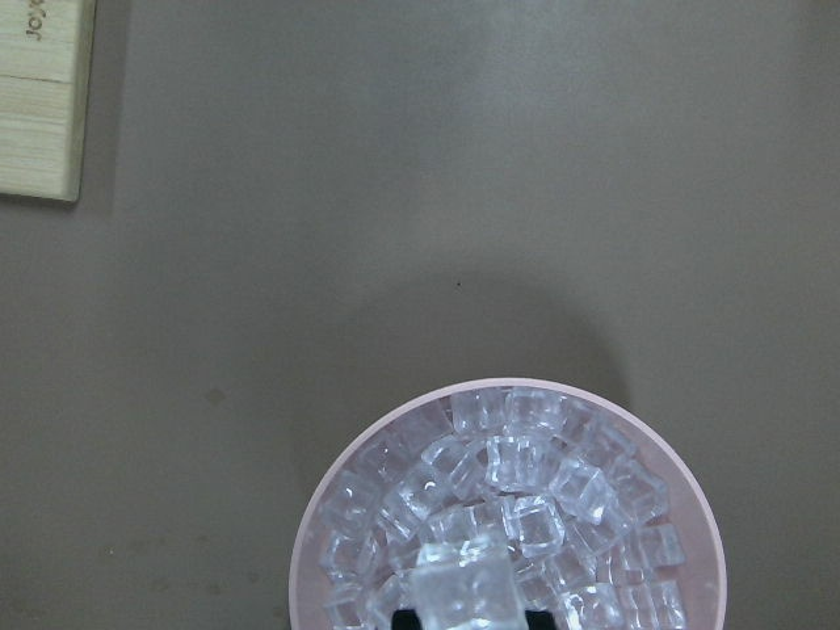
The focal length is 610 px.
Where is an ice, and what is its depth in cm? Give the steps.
Pixel: (479, 407)
Edge pixels: (454, 412), (503, 409)
Apparent span = sqrt((503 - 454)**2 + (412 - 409)**2) = 49 px
Real span ~ 2.3 cm
Depth = focal length * real span / apparent span = 610 * 2.3 / 49 = 28.6 cm
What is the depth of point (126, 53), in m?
0.353
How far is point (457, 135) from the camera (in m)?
0.355
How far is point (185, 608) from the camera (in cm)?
37.6
